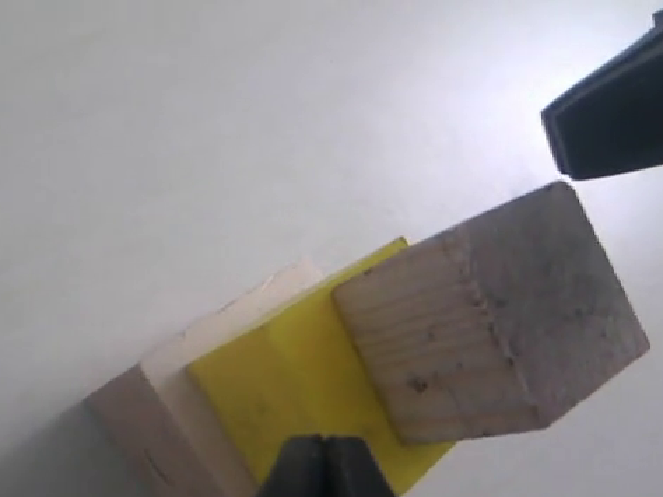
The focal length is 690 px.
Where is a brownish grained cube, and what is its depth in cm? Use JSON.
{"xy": [501, 321], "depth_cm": 15.0}
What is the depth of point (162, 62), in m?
0.34
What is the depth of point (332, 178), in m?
0.37
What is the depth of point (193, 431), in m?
0.22
